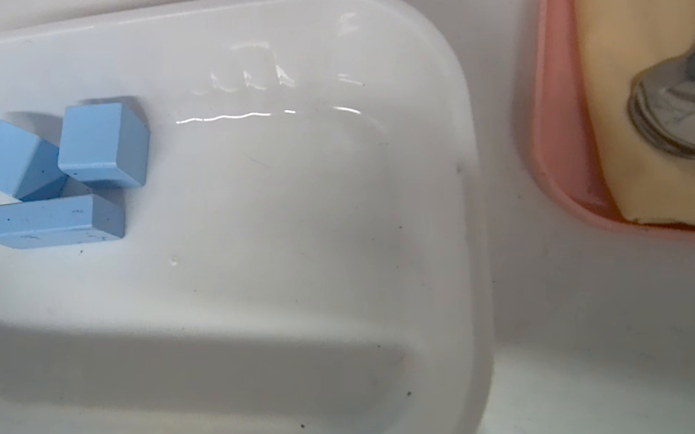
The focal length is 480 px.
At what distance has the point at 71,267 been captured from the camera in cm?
21.5

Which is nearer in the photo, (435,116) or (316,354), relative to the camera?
(435,116)

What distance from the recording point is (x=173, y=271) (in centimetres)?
21.4

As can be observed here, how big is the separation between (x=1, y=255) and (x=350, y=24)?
20.2 cm

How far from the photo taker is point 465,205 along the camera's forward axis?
0.15 m

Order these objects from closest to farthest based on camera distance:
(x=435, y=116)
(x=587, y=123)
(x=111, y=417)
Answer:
1. (x=435, y=116)
2. (x=111, y=417)
3. (x=587, y=123)

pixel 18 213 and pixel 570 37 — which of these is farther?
pixel 570 37

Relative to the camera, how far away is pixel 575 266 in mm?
214

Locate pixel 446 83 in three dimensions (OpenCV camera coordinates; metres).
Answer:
(0.030, -0.040, 0.165)

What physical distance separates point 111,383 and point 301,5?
6.82 inches

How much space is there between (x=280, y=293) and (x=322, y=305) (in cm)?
1.9

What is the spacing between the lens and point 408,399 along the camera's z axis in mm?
195

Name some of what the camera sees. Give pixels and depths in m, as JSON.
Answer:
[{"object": "white tray", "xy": [466, 215], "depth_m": 0.154}]

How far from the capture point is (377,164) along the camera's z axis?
0.22 m

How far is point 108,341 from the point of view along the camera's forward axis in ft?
0.68

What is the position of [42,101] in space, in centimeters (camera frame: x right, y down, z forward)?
(-15.0, -5.4, 20.9)

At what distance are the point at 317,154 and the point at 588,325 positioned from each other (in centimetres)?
12.7

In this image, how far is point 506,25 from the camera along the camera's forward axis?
241mm
